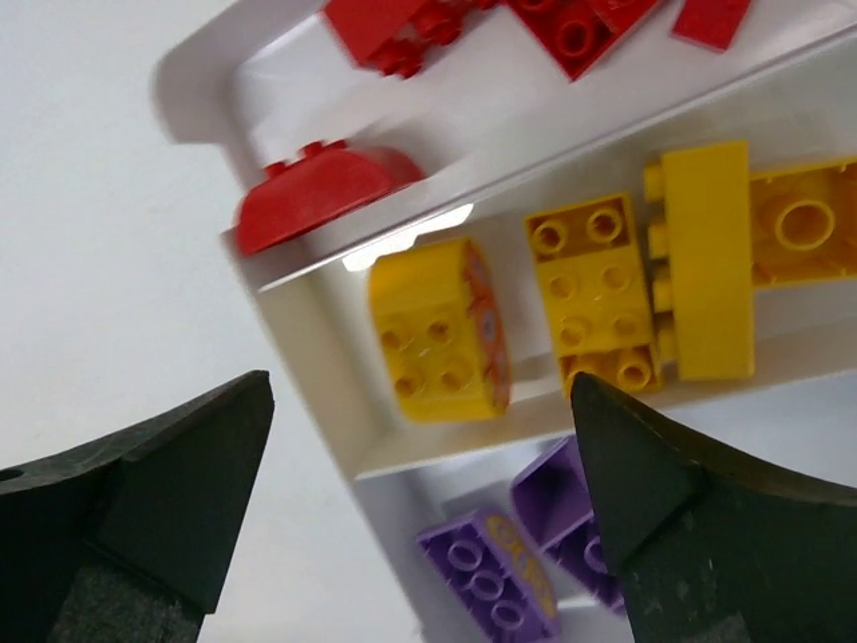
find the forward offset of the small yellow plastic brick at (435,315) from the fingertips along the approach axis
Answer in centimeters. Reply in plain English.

The small yellow plastic brick at (435,315): 2.1 cm.

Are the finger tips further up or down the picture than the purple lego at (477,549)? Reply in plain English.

In the picture, the finger tips appear further up.

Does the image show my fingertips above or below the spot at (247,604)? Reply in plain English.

In the image, the fingertips are above the spot at (247,604).

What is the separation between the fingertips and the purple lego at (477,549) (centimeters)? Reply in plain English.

Approximately 9.4 cm.

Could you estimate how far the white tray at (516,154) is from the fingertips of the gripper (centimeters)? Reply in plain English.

I'd put it at 8.3 cm.

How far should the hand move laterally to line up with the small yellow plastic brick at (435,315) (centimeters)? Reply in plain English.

My estimate is 0.4 cm to the right.

